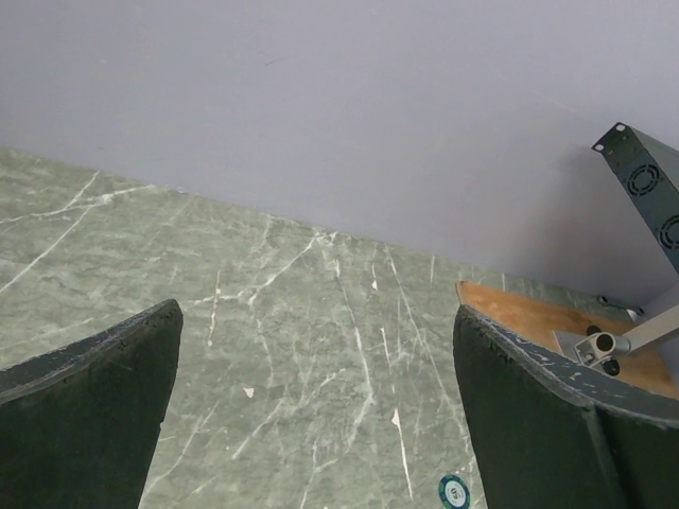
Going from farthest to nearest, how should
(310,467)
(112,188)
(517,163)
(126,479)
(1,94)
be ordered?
(517,163) → (112,188) → (1,94) → (310,467) → (126,479)

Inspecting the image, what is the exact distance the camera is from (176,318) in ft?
0.47

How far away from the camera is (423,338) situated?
635mm

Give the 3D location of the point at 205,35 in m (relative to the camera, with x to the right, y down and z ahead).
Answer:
(-0.137, -0.223, 0.464)

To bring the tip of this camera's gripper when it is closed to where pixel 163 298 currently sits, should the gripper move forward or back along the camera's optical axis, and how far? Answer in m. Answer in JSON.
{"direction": "forward", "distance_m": 0.355}

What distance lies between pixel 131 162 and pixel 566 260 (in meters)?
0.71

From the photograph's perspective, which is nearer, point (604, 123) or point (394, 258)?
point (604, 123)

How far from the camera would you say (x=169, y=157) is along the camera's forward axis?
22.63 inches

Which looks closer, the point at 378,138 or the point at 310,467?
the point at 310,467

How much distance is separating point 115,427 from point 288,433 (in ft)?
1.30

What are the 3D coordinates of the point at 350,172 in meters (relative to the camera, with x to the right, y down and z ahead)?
(0.015, -0.111, 0.618)

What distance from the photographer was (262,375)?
49.8cm

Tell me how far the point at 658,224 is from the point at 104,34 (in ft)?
2.00

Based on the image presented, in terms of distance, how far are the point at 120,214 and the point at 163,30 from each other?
0.22 m

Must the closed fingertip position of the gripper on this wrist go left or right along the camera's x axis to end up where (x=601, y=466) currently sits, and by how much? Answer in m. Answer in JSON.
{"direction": "right", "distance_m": 0.045}

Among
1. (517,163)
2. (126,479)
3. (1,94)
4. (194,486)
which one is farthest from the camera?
(517,163)

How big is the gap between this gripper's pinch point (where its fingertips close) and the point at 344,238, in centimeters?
54.7

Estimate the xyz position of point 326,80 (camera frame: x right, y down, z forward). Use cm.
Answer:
(-1.5, -19.5, 51.3)

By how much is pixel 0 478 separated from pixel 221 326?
1.497ft

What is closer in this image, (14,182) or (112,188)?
(14,182)

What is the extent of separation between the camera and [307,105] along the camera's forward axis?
537 millimetres

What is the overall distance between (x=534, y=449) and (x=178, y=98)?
528mm

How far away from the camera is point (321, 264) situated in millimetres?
641

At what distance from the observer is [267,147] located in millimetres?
578

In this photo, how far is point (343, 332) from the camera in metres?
0.58

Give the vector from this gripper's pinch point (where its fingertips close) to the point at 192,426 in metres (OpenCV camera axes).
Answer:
(-0.133, 0.146, 0.285)

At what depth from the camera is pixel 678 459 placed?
2.04 inches
